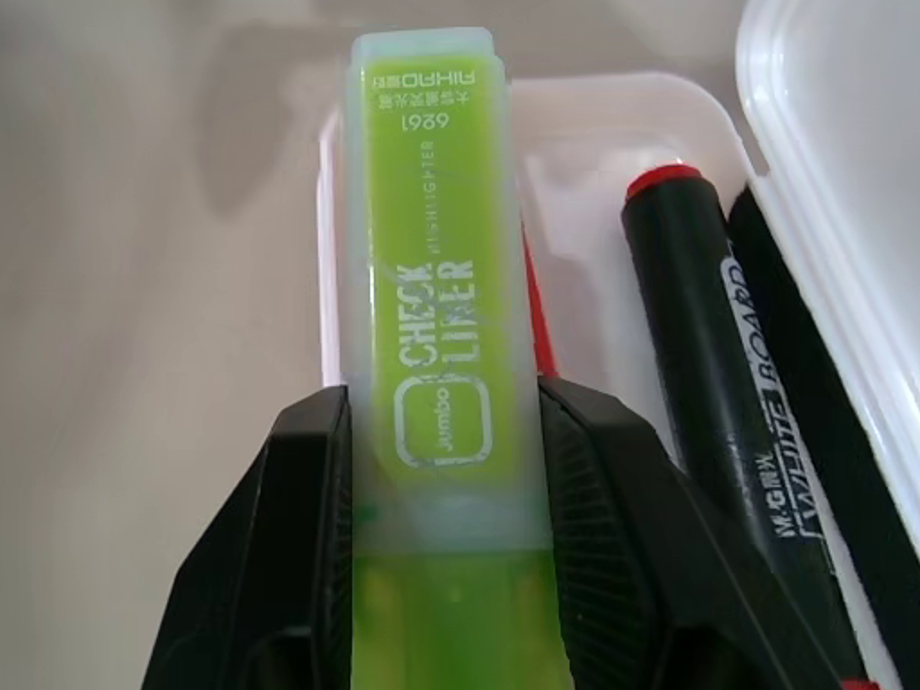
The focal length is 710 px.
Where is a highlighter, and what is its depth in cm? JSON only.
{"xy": [432, 256], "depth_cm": 9.8}
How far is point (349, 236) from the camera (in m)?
0.10
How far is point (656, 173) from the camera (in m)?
0.14
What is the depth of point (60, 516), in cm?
12.6
